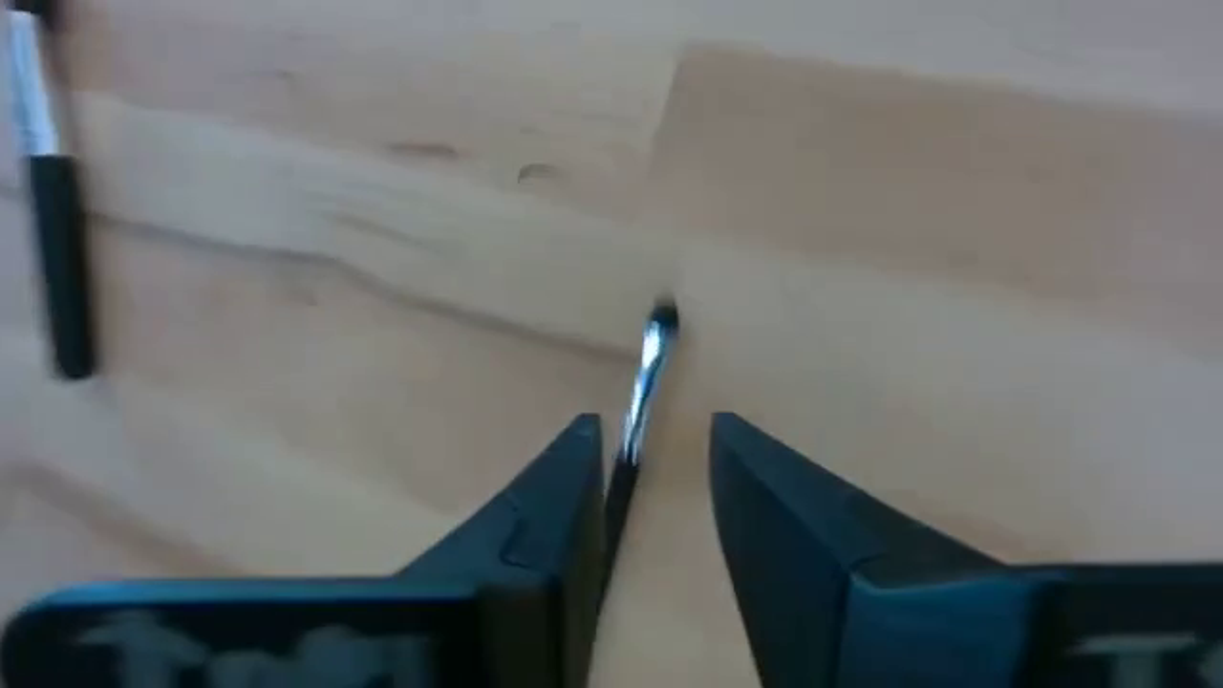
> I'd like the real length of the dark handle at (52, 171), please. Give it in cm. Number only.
7
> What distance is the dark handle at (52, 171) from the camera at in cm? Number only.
20
